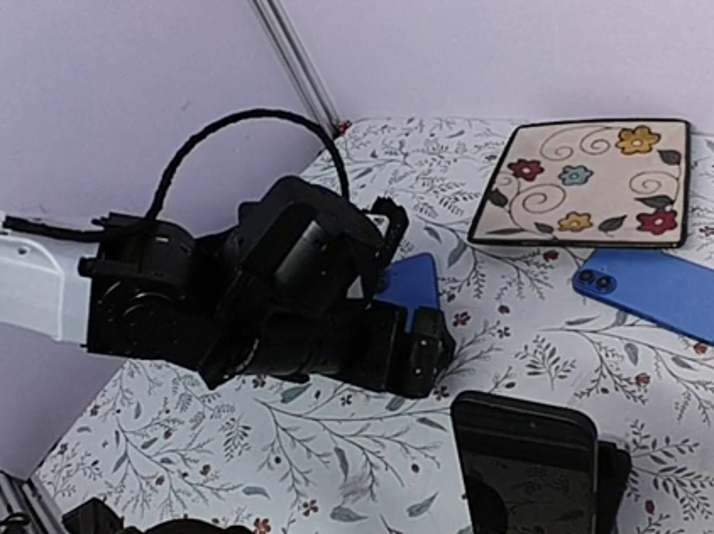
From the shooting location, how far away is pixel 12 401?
0.653m

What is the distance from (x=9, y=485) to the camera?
0.615 metres

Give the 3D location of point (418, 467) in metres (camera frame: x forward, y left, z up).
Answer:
(0.413, -0.046, -0.150)

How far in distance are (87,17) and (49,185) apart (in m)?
0.220

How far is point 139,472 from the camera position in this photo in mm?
534

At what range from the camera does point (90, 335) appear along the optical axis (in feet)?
0.968

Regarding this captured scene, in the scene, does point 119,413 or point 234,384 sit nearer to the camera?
point 234,384

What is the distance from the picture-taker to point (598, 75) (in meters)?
0.595

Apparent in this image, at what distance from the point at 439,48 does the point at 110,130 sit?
1.449 ft

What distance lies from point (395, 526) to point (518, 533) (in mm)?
133

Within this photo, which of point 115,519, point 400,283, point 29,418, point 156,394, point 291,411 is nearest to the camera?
point 115,519

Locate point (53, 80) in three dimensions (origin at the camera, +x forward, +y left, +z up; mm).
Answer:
(635, 382, 240)

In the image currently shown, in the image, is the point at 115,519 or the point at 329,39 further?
the point at 329,39

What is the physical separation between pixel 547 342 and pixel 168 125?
585 mm

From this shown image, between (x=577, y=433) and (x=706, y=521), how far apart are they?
165 mm

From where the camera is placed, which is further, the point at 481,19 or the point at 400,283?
the point at 481,19

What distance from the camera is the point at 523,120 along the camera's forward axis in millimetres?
710

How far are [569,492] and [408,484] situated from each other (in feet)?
0.610

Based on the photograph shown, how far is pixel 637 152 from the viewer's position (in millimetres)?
557

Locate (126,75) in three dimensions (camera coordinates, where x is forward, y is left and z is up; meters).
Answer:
(0.704, 0.309, 0.260)

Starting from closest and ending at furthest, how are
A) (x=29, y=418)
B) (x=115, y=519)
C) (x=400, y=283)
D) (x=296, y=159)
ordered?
(x=115, y=519), (x=400, y=283), (x=29, y=418), (x=296, y=159)

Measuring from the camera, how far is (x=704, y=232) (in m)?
0.453

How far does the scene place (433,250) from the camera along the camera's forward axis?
23.34 inches
